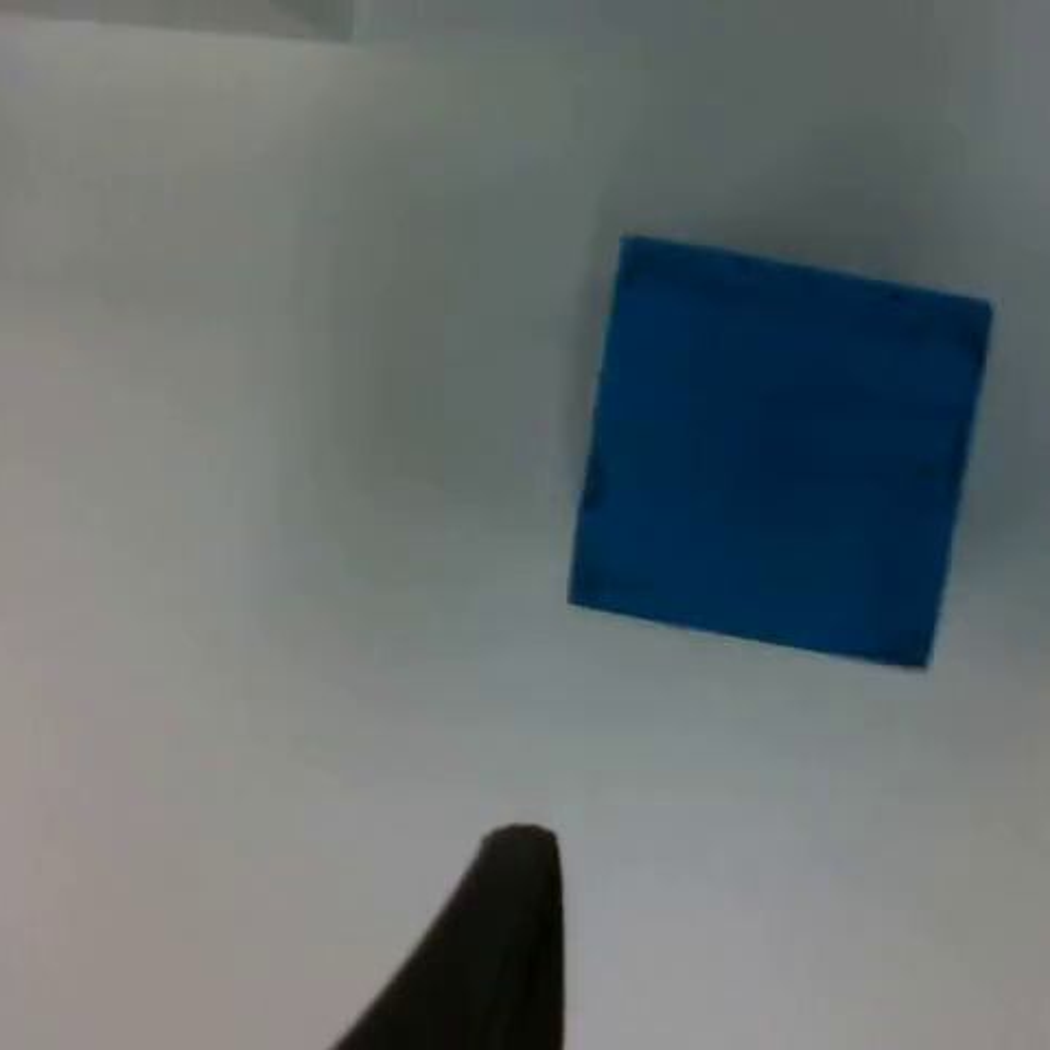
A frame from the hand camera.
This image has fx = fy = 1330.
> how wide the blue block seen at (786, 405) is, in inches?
Just about 1.9 in.
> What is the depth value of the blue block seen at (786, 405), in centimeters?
That's 17.6 cm.
